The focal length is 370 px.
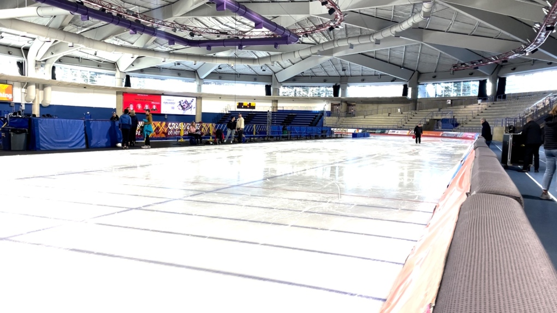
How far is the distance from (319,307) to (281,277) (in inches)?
16.6

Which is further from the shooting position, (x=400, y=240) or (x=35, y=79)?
(x=35, y=79)

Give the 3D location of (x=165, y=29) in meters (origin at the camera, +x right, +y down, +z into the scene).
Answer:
(-8.46, -9.57, 27.77)

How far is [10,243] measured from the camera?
2.84m

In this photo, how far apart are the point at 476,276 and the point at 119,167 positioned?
7.91 meters

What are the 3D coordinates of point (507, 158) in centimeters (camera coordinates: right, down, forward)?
(607, 5, 980)

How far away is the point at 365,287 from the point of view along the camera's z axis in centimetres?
217

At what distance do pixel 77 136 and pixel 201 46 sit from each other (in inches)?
543

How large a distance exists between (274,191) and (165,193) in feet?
5.00

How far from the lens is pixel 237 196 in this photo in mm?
4957

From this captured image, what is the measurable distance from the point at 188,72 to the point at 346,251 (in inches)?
1636

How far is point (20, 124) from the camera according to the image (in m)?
11.4

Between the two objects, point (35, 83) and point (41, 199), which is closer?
point (41, 199)

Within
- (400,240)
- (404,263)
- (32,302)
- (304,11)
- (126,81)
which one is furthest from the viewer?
(126,81)

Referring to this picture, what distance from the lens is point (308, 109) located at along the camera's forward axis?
4334cm

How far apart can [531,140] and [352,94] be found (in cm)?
3839

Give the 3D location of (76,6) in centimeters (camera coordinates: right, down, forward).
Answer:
(-860, -640, 1573)

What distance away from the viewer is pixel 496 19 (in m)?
21.0

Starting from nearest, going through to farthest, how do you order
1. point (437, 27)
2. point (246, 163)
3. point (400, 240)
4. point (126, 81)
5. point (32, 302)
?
1. point (32, 302)
2. point (400, 240)
3. point (246, 163)
4. point (437, 27)
5. point (126, 81)

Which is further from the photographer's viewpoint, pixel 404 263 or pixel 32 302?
pixel 404 263

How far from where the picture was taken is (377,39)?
2567 centimetres

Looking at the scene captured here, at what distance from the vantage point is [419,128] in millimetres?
20453

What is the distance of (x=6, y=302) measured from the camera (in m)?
1.92
